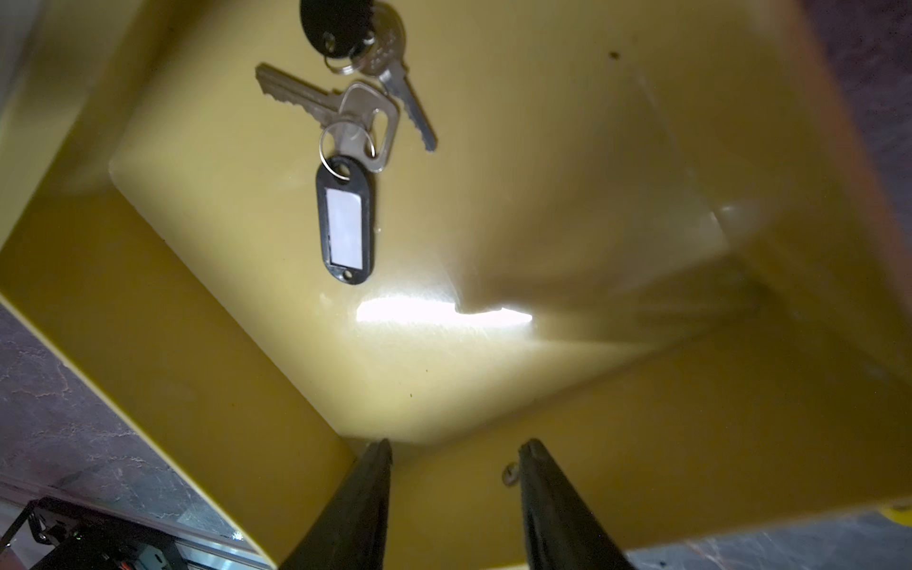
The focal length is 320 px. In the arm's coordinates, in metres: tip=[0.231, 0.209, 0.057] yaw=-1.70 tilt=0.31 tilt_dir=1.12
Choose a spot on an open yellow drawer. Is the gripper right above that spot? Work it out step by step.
Open yellow drawer: at (543, 197)
Going straight down, the gripper lands at: (483, 366)
Offset right in the picture ≈ 0.018 m
Offset up in the picture ≈ 0.066 m
Picture right, in the arm's axes = (cos(yaw), sin(yaw)) = (cos(-1.70), sin(-1.70)) = (-0.129, -0.992)
Picture up, in the arm's axes = (-sin(yaw), cos(yaw)) = (0.992, -0.129)
Move = offset right * picture right + offset up * picture up = 0.018 * (-0.129, -0.992) + 0.066 * (0.992, -0.129) = (0.063, -0.026) m
Target = tip + move = (0.231, 0.209) + (0.063, -0.026) = (0.294, 0.183) m
Length of the move = sqrt(0.063^2 + (-0.026)^2) = 0.068 m
Lined up (within 0.02 m)? 0.068 >= 0.02, so no
